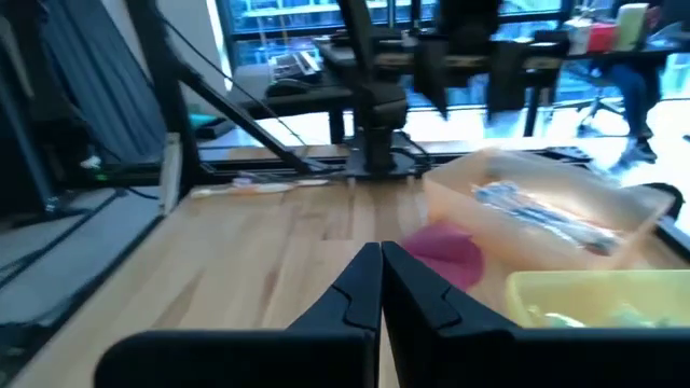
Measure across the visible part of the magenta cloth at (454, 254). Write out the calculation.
Physical span: about 9.6 cm
Edges: (419, 229), (482, 275)
Span in pixels = sqrt((482 - 419)^2 + (275 - 229)^2) = 78 px
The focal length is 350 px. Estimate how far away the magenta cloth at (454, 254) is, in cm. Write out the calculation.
Depth = focal length * physical span / span in pixels = 350 * 9.6 / 78 = 43.1 cm
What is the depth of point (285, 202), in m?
0.601
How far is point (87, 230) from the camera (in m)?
2.141
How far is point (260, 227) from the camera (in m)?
0.536
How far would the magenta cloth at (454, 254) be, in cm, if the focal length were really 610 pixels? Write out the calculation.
Depth = focal length * physical span / span in pixels = 610 * 9.6 / 78 = 75.1 cm
